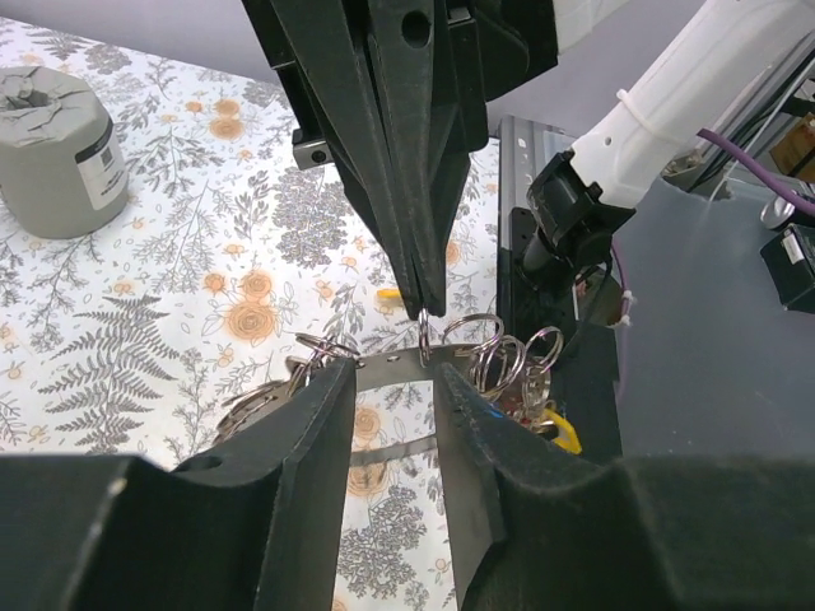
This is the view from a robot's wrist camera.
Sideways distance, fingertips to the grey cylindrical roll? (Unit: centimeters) Left 28.4 centimeters
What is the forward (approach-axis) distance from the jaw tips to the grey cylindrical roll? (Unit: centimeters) 27.6 centimeters
